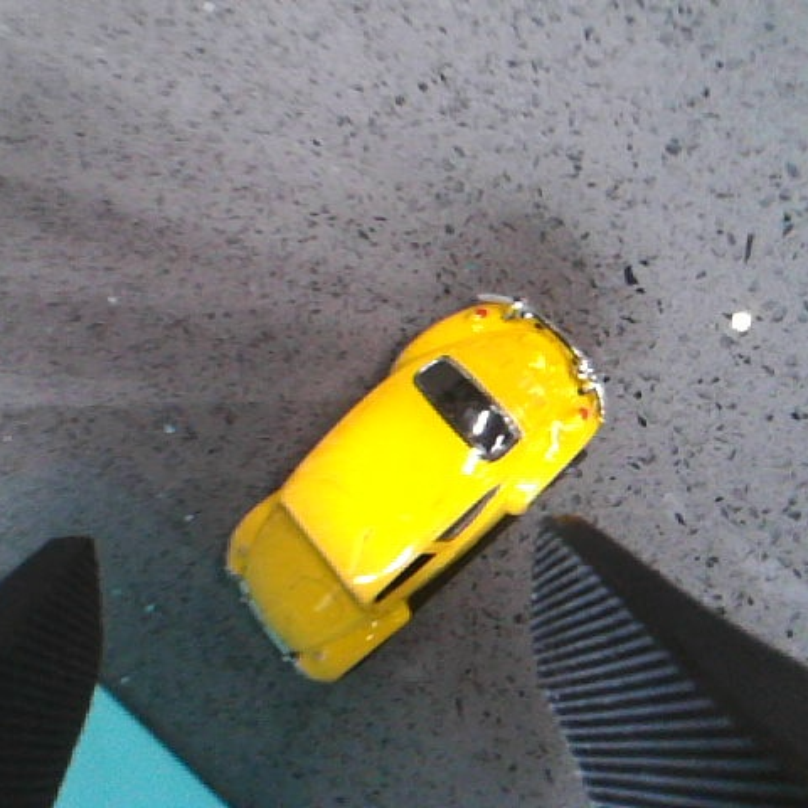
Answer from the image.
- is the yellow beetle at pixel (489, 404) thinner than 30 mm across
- No.
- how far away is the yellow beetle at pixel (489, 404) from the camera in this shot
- About 182 mm.
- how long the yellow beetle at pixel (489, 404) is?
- About 104 mm.
